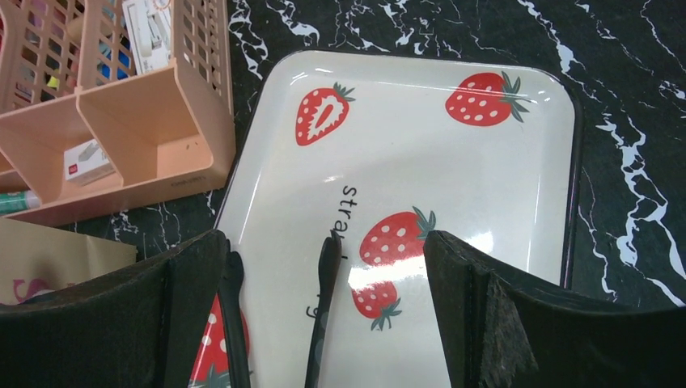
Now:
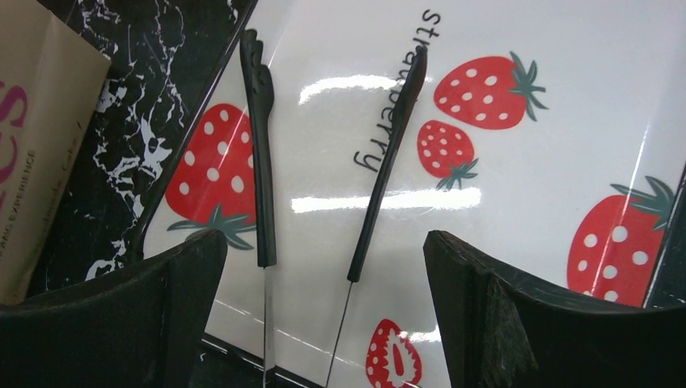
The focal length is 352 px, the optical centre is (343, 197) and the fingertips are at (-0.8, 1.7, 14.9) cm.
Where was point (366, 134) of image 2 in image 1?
[313, 291]
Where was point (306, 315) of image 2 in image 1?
out of view
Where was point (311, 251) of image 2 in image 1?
out of view
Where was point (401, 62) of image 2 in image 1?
[332, 229]
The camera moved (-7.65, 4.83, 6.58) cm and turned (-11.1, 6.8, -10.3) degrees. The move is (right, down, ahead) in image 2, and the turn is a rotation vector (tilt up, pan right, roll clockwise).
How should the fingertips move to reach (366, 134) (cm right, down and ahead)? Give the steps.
Same point in image 1: (313, 291)
Lens distortion: small
With the camera's turn undone = (313, 291) rotated by (11.1, -6.8, 10.3) degrees = (262, 212)
Disparity in x = 262 - 366 = -104 px
Pixels from centre = 262 - 343 = -81 px
Depth = (focal length * move right - pixels from centre * move ahead) / disparity = (352 * (-7.65) - (-81) * 6.58) / (-104) = (-2692.8 - (-532.98)) / (-104) = -2159.82 / (-104) = 20.8 cm
Right of the camera = (x - centre x) * depth / focal length = (366 - 343) * 20.8 / 352 = 1.4 cm
Down from the camera = (y - centre y) * depth / focal length = (134 - 197) * 20.8 / 352 = -3.7 cm
From the fingertips = (right, down, depth) - fingertips = (1.4, -3.7, 20.8) - (-0.8, 1.7, 14.9) = (2.2, -5.4, 5.9) cm
Between the fingers? no
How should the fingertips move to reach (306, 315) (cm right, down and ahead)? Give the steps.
Same point in image 1: out of view, so can't triangulate
Depth ≈ 19.4 cm
Right of the camera = (x - centre x) * depth / focal length = (306 - 343) * 19.4 / 352 = -2.0 cm
Down from the camera = (y - centre y) * depth / focal length = (315 - 197) * 19.4 / 352 = 6.5 cm
From the fingertips = (right, down, depth) - fingertips = (-2.0, 6.5, 19.4) - (-0.8, 1.7, 14.9) = (-1.2, 4.8, 4.5) cm
Between the fingers? no
